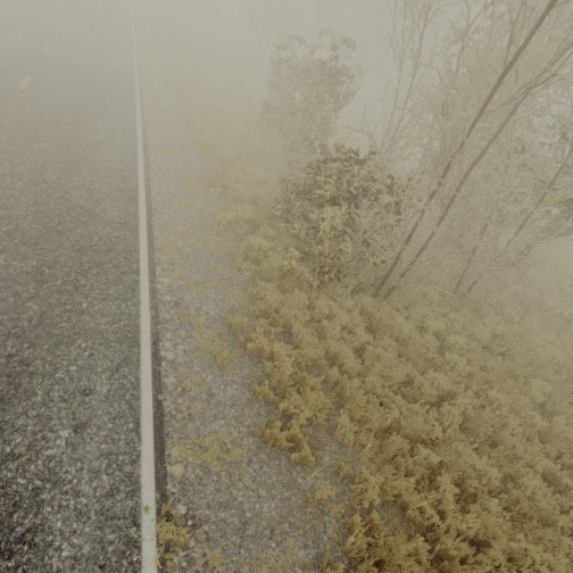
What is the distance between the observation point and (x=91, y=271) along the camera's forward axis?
715cm

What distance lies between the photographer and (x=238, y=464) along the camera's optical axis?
5.53 meters

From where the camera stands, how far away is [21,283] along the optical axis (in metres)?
6.33

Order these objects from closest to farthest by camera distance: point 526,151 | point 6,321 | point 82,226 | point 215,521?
point 215,521 → point 6,321 → point 82,226 → point 526,151

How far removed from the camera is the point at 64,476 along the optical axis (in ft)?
14.7

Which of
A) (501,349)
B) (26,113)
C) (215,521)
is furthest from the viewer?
(26,113)

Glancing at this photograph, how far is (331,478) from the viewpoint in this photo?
5.87 metres

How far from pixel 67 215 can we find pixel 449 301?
10769mm

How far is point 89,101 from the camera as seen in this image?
13.1 meters

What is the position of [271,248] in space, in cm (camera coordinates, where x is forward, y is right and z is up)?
(951, -40, 99)

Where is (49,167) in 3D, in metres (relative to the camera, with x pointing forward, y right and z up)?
(9.20, -6.02, 3.02)

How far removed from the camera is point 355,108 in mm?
28351

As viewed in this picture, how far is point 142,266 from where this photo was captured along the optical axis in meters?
7.82

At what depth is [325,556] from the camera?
4788mm

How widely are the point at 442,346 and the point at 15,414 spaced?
9358mm

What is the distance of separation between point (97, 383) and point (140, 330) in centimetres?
127

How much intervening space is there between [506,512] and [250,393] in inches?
198

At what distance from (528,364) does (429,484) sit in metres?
5.79

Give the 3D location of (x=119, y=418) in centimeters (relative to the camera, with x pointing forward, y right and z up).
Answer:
(527, -242, -192)

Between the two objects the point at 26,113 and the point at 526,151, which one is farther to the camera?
the point at 26,113

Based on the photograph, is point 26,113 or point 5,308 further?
point 26,113

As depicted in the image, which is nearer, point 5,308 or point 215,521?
point 215,521

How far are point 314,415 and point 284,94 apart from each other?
48.1 ft
